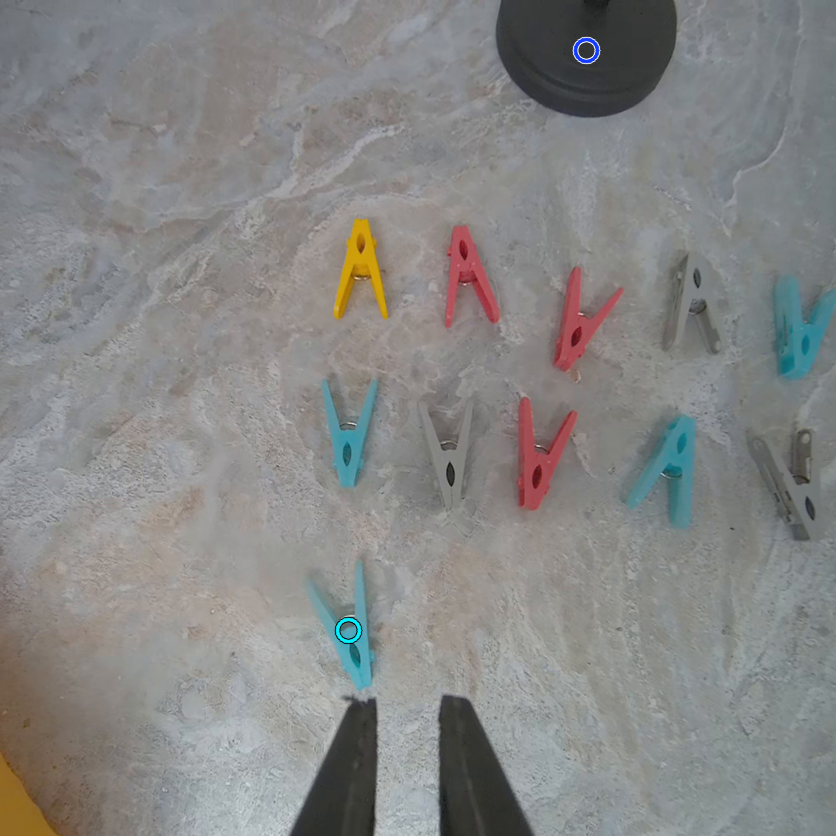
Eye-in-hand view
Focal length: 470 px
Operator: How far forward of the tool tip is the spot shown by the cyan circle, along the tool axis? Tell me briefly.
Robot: 108 millimetres or so.
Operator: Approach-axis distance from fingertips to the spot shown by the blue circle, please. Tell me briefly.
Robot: 298 millimetres.
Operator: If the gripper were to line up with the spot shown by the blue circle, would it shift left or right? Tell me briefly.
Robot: Should be right.
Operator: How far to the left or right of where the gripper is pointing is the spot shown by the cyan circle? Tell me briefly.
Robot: 30 millimetres left.
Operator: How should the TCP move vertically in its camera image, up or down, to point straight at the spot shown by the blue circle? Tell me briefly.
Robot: Up from the camera's view.
